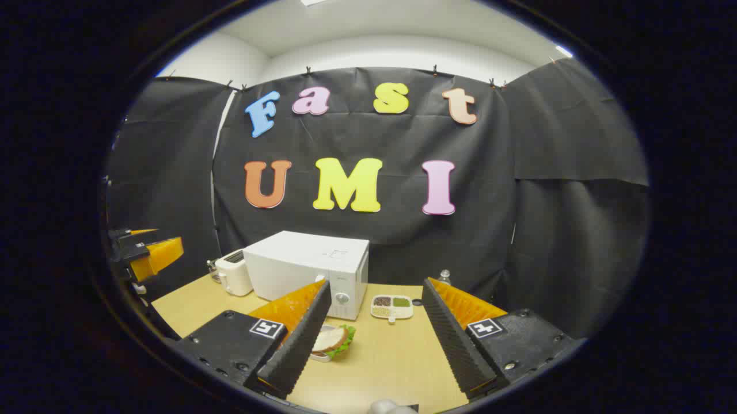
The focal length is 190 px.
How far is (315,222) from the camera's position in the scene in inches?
37.14

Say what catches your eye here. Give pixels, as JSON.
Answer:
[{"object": "sandwich", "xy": [334, 340]}]

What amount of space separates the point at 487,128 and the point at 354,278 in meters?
1.019

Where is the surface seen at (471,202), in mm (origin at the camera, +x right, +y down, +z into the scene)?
(504, -55, 819)

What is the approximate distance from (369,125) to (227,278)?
1064 millimetres

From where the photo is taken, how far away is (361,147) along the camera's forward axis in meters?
0.895

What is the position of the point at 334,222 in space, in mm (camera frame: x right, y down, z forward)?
(-188, 66, 951)

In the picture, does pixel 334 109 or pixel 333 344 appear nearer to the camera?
pixel 333 344

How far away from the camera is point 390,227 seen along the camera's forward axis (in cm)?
90.6

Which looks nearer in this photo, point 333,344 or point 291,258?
point 333,344

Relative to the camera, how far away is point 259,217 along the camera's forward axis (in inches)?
37.16

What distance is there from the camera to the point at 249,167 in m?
0.898

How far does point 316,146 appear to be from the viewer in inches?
35.35

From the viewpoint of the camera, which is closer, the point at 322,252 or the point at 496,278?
the point at 322,252

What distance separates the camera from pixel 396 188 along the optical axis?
894 millimetres

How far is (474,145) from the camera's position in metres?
0.769

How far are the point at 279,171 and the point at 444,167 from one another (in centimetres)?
87.0

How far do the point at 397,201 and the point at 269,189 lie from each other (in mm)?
705
